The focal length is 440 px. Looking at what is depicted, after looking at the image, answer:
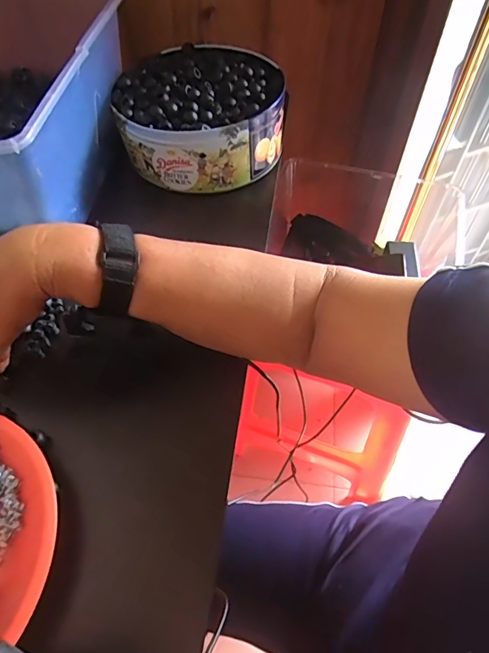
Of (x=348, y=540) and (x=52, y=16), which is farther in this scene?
(x=52, y=16)

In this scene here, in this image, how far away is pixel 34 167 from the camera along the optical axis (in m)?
0.346

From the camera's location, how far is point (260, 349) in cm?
34.7

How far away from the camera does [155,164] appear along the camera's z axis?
477mm

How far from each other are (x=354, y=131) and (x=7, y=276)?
2.398 feet

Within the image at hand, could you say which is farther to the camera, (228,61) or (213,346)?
(228,61)

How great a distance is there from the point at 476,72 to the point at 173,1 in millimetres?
487

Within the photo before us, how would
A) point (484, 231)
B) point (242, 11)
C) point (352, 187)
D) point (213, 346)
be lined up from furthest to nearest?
point (484, 231), point (352, 187), point (242, 11), point (213, 346)

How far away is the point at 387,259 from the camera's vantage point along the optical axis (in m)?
0.750

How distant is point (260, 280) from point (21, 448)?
206mm

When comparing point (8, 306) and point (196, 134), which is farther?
point (196, 134)

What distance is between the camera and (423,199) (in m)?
0.772

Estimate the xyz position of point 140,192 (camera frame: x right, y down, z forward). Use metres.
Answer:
(-0.120, -0.156, 0.510)

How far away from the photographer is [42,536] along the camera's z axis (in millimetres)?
274

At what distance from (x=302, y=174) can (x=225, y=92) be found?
0.338 metres

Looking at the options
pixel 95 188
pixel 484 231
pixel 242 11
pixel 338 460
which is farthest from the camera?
pixel 484 231

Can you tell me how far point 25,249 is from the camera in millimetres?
289

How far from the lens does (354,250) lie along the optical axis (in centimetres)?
81.3

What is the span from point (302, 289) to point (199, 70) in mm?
327

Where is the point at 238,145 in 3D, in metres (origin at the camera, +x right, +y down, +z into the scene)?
(-0.006, -0.189, 0.459)

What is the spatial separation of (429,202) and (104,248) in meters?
0.653

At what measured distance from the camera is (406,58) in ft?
2.307

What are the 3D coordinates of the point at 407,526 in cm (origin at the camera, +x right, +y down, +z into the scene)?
(14.8, 18.1, 40.0)
